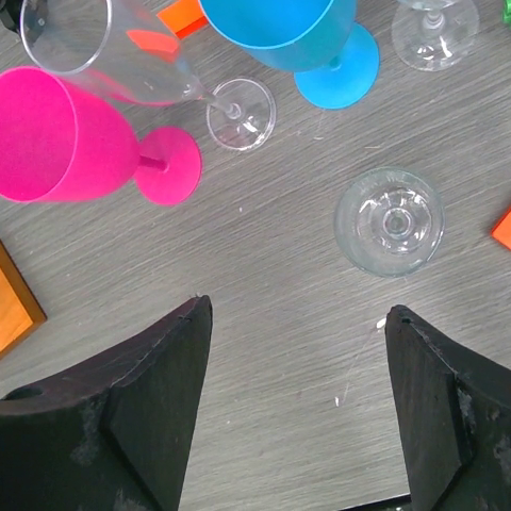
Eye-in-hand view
If a spotlight sweeping sideways lit the pink cup first and then the blue goblet, which way was it moving, left or right?
Options: right | left
right
Does nudging the blue goblet on its left side, as the camera sees it, move it closer or farther, relative to the pink cup?
Options: closer | farther
farther
If a horizontal line swept down the image from its top edge, which would it touch first, the blue goblet or the pink cup?
Options: the pink cup | the blue goblet
the blue goblet
